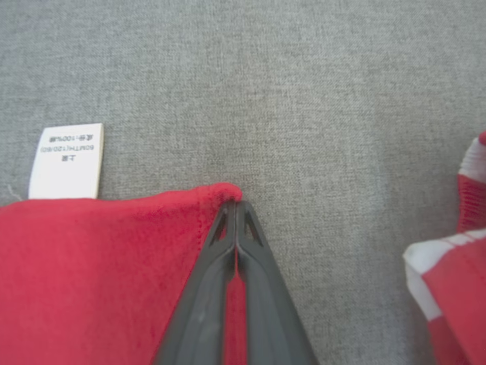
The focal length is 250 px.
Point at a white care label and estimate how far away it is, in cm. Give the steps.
Location: (66, 171)
Endpoints: (66, 125), (66, 197)
Apparent size = 197 - 125 = 72 px
Real size ~ 3.0 cm
Distance = focal length * real size / apparent size = 250 * 3.0 / 72 = 10.4 cm
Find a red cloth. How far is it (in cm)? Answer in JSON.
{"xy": [54, 275], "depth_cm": 9.7}
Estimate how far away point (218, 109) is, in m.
0.11
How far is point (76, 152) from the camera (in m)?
0.10
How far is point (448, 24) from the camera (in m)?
0.12
